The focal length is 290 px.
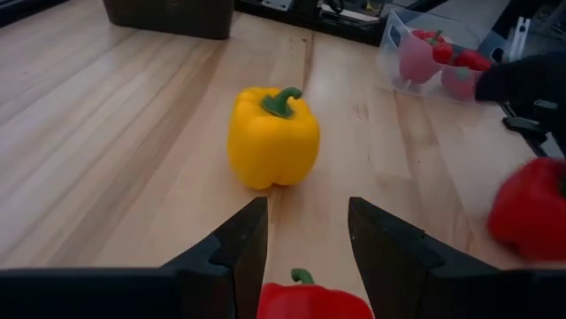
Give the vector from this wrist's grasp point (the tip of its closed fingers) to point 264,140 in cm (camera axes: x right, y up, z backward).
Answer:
(-2.4, 3.4, -9.3)

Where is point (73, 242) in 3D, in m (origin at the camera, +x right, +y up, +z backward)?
(-0.144, -0.055, -0.193)

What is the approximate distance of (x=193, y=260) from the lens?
0.198 ft

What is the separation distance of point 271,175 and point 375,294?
151 mm

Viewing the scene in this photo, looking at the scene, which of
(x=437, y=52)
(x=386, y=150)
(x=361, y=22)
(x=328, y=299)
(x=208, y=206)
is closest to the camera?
(x=328, y=299)

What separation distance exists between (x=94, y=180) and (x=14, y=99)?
5.45 inches

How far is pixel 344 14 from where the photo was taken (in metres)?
0.585

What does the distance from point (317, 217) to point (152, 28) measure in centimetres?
37.5

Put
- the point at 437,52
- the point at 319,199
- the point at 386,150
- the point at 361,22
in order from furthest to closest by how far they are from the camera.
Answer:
the point at 361,22
the point at 437,52
the point at 386,150
the point at 319,199

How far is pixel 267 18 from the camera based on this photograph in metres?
0.546

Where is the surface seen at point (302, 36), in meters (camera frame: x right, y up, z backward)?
(0.033, 0.227, -0.518)

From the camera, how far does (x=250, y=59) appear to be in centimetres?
42.1

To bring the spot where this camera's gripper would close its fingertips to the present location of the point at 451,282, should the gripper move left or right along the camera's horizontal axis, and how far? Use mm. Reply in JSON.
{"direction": "right", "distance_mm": 20}

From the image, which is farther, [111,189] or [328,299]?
[111,189]

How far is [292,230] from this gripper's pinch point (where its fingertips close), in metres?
0.129

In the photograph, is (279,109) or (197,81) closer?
(279,109)

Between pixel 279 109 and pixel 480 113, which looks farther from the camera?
pixel 480 113

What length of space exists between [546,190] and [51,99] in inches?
17.58

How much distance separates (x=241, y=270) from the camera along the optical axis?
67 mm

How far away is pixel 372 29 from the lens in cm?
54.4

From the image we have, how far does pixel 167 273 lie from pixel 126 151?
0.258 m

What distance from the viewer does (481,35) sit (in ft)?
1.718

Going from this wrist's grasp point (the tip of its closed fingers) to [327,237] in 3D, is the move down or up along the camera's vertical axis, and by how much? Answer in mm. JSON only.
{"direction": "down", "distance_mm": 42}

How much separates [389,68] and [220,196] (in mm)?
359

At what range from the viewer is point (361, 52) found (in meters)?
0.517

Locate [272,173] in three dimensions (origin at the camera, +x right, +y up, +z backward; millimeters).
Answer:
(-9, -9, -225)

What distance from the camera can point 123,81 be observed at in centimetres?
32.8
